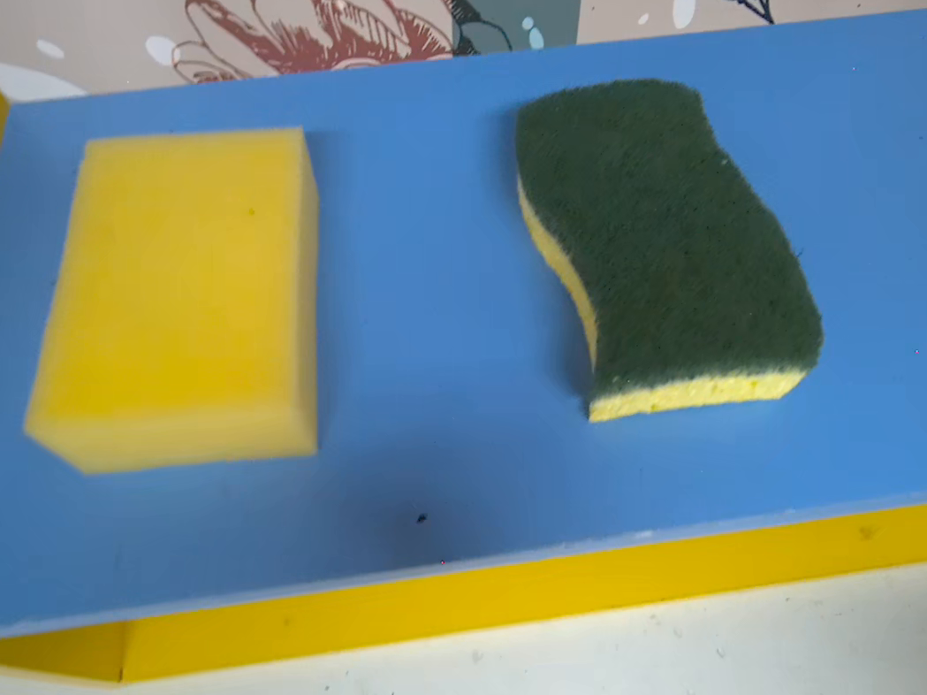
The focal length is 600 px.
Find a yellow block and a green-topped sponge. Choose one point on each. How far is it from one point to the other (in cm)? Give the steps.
Yellow block: pixel (178, 352), depth ≈ 16.2 cm
Green-topped sponge: pixel (661, 241), depth ≈ 18.2 cm
Gap across the image ≈ 14.2 cm
Depth gap = 18.2 - 16.2 = 2.0 cm
Distance = sqrt(gap across the image^2 + depth gap^2) = sqrt(14.2^2 + 2.0^2) = 14.3 cm
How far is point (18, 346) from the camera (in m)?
0.20
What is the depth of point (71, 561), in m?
0.17
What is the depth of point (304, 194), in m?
0.19
